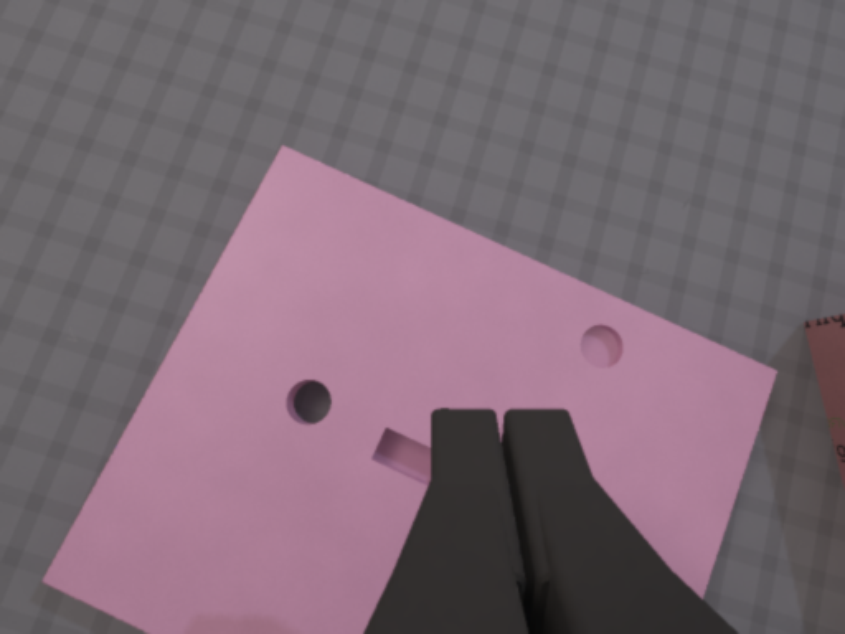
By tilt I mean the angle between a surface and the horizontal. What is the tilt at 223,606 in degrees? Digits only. 0
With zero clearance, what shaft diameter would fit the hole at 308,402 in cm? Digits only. 1.2
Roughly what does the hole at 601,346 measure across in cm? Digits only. 1.2
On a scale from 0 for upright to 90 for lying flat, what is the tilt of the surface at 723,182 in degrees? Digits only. 90
